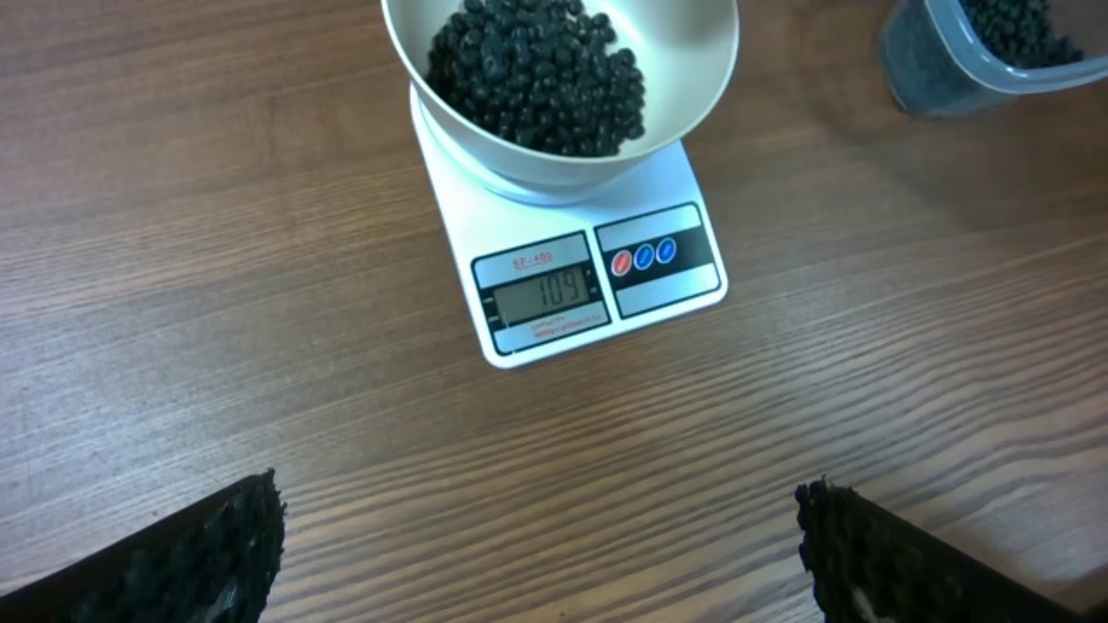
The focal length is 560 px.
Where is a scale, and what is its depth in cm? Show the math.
Pixel: (591, 260)
Opposite edges: (449, 233), (687, 159)
Apparent size = sqrt((687 - 449)^2 + (233 - 159)^2) = 249 px
Real size ≈ 15.0 cm
Depth = focal length * real size / apparent size = 560 * 15.0 / 249 = 33.7 cm
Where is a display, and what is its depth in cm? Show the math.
Pixel: (551, 293)
Opposite edges: (499, 309), (584, 283)
Apparent size = sqrt((584 - 499)^2 + (309 - 283)^2) = 89 px
Real size ≈ 5.0 cm
Depth = focal length * real size / apparent size = 560 * 5.0 / 89 = 31.5 cm
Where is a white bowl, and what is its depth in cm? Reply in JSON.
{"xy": [679, 33], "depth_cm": 30.7}
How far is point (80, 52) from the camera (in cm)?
31.2
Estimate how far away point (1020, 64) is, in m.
0.369
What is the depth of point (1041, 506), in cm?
36.6
